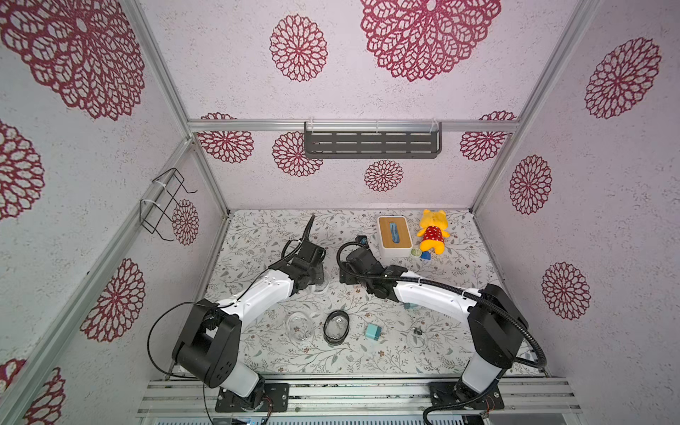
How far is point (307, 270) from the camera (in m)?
0.708
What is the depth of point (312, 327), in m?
0.890
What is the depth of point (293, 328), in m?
0.885
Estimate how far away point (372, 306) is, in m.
0.940
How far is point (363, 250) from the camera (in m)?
0.672
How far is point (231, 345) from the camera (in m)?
0.451
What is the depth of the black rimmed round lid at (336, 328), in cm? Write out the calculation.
Endpoints: (336, 310), (336, 345)
Real size ≈ 11.0 cm
Size in the image = 345 − 310 = 35 px
Focal length ≈ 260 px
Depth = focal length × real size ÷ size in the image = 260 × 11.0 ÷ 35 = 81.7 cm
